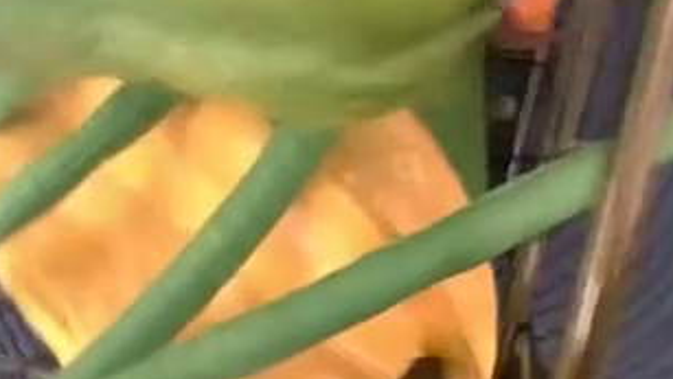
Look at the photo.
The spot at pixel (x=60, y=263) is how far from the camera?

around 13.5 cm

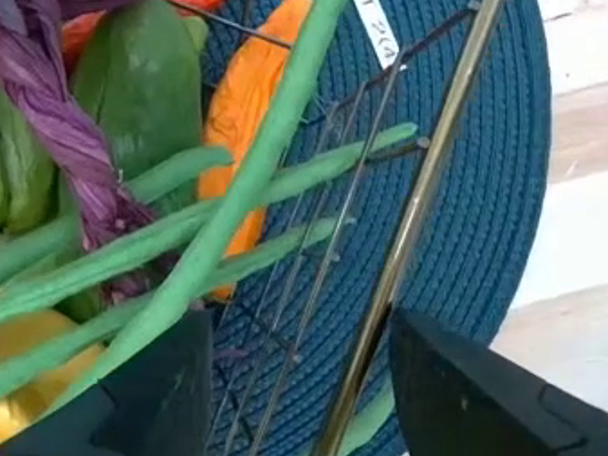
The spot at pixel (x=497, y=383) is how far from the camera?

around 7.8 cm

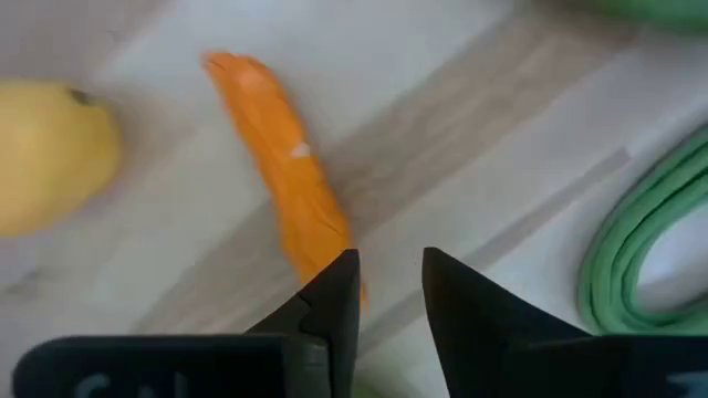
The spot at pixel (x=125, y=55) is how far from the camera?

around 15.1 cm

